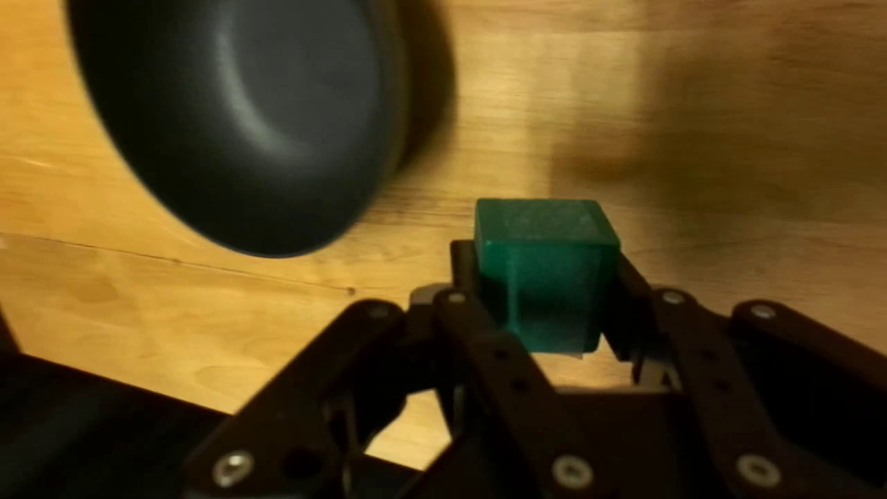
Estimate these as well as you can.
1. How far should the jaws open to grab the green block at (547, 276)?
Approx. 38 millimeters
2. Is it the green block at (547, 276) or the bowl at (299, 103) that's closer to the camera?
The green block
